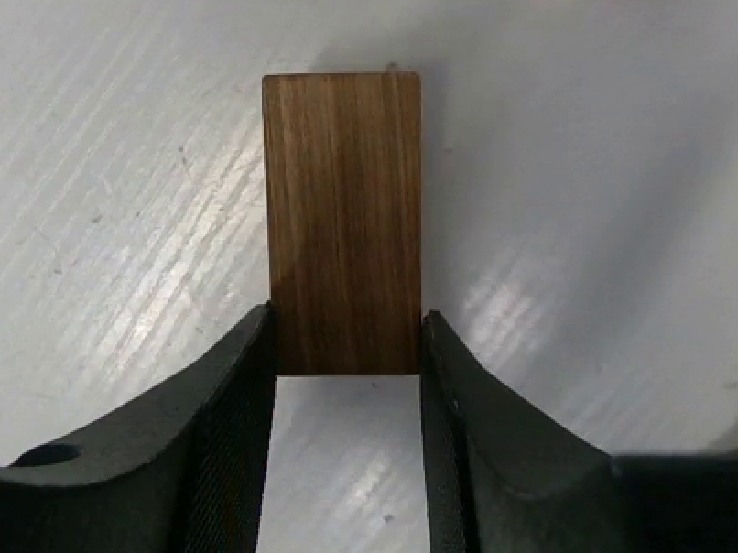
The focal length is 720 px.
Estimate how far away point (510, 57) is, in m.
0.161
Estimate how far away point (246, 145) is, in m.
0.166
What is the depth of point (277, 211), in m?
0.138
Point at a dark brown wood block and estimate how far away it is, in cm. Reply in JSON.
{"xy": [339, 130], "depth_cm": 13.6}
